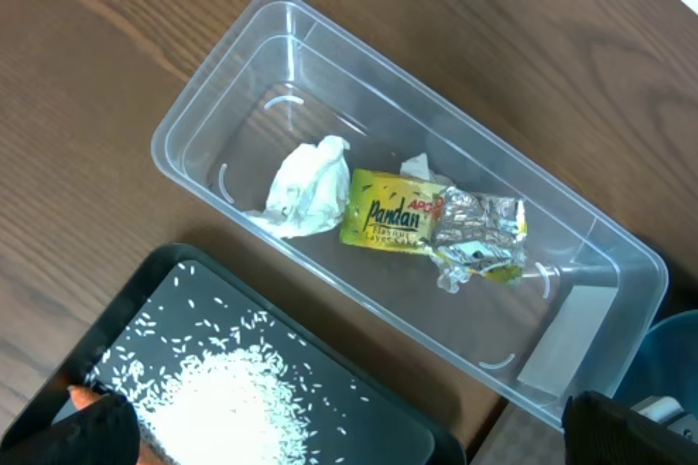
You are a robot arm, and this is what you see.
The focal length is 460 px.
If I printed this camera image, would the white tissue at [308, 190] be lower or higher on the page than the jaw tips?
Higher
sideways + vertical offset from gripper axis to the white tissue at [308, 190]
Left: 2.8 cm, down: 3.0 cm
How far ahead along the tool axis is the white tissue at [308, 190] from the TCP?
24.2 cm
